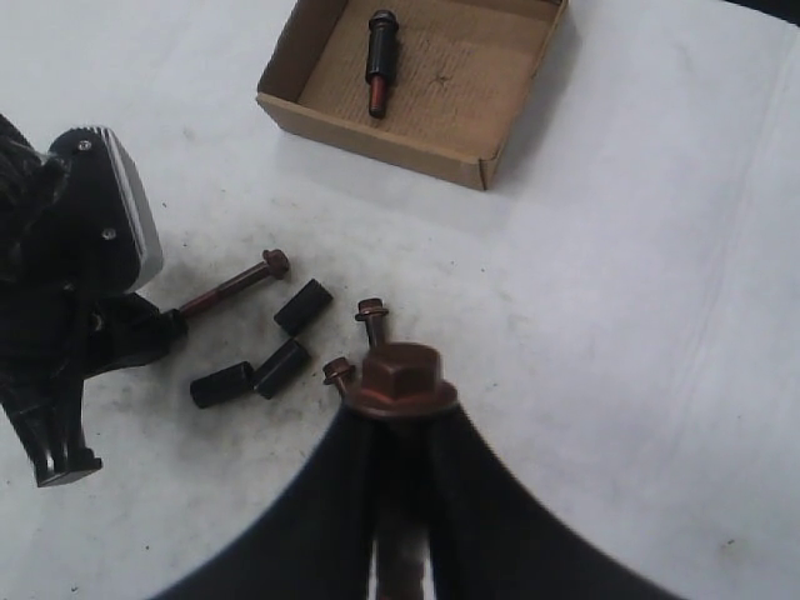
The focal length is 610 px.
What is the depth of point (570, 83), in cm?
38.8
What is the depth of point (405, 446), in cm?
10.3
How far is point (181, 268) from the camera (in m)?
0.398
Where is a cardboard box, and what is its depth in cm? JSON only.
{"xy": [376, 139], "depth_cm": 36.3}
